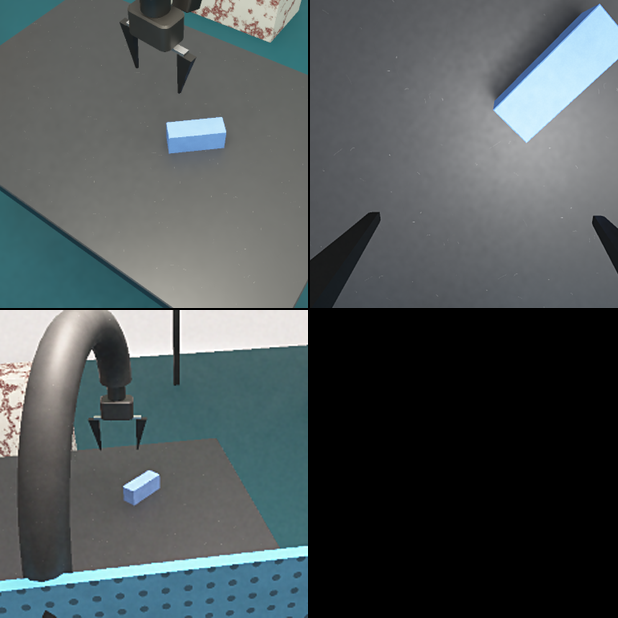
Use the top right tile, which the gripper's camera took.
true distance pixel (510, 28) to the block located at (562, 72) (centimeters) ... 7
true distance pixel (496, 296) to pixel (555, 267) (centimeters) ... 8
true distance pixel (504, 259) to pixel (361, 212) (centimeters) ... 18
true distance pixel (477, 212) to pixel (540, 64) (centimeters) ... 18
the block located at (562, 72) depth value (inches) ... 8
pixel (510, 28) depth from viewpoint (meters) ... 0.25
